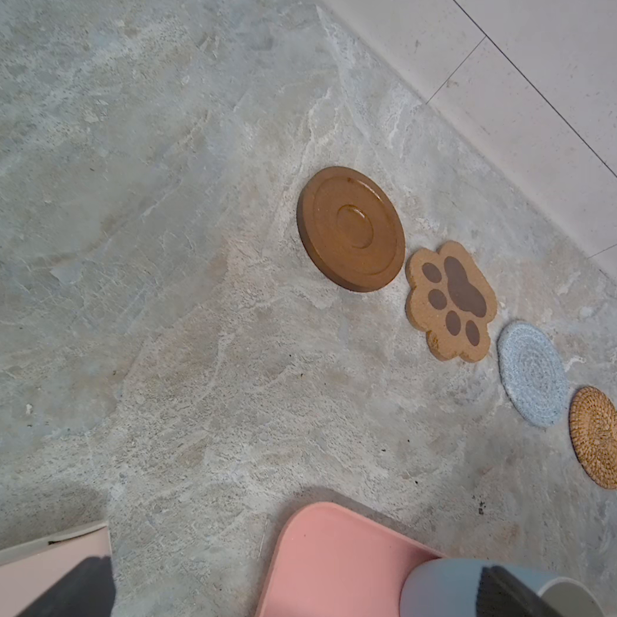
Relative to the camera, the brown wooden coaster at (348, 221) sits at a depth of 35.3 cm.
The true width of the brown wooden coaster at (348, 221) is 10.8 cm.
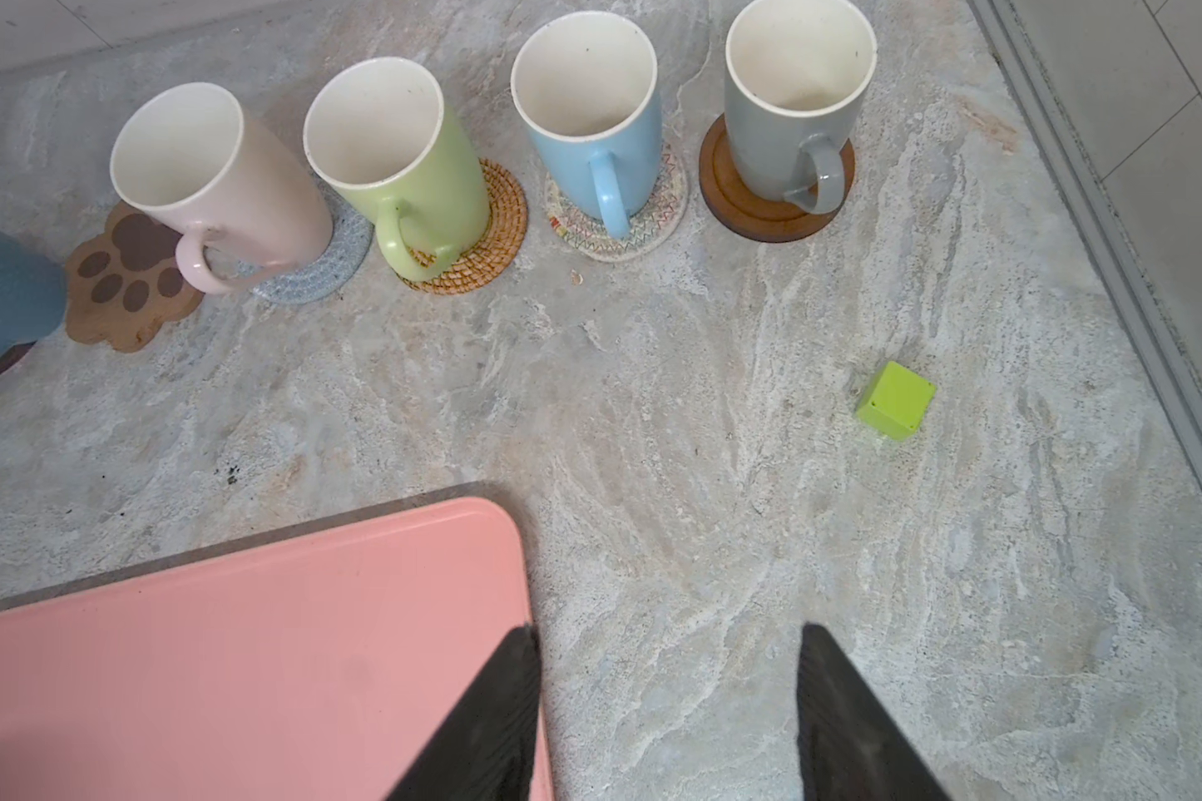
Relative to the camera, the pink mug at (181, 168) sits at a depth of 36.1 cm.
